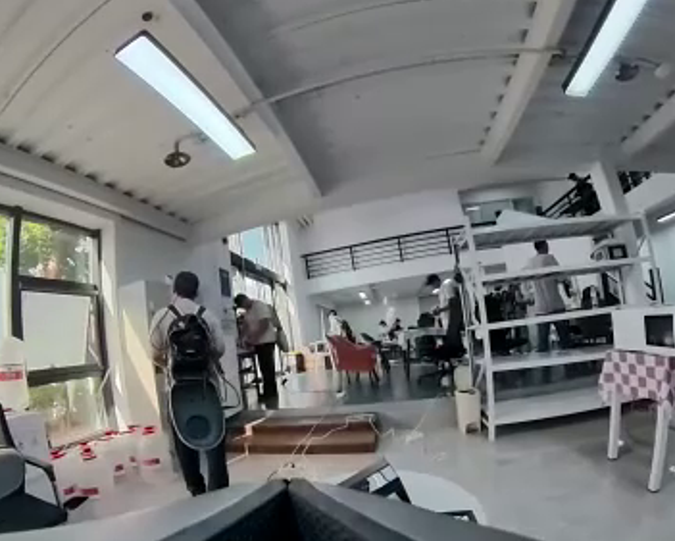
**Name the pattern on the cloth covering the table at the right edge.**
Checkered

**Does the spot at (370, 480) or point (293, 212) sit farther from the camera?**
point (293, 212)

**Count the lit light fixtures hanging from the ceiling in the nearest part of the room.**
Two light fixtures

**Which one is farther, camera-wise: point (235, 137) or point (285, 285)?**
point (285, 285)

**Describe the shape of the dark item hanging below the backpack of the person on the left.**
It is a rounded oval.

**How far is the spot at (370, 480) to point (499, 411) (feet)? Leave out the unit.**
8.1

